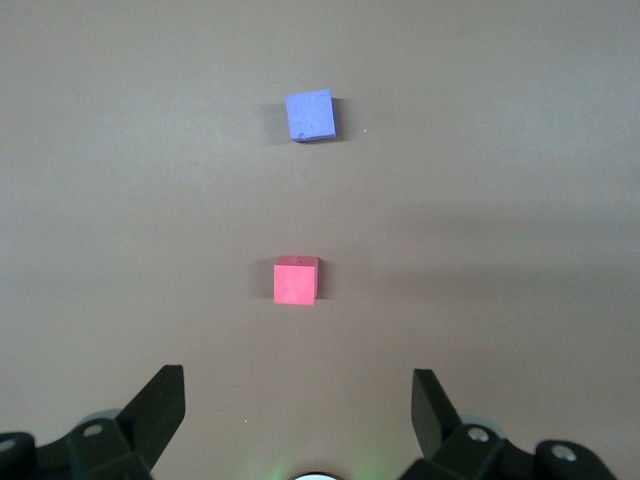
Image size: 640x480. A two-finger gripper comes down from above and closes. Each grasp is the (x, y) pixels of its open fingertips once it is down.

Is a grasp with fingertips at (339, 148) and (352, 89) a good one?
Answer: No

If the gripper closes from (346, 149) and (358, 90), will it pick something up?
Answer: No

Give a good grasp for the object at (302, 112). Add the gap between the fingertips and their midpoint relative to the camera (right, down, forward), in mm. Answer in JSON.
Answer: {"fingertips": [[284, 122], [341, 113]], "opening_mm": 81, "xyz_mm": [-15, -178, 546]}

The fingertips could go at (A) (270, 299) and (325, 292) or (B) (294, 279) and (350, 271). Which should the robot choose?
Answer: A

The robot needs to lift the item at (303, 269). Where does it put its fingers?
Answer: [[271, 278], [323, 279]]

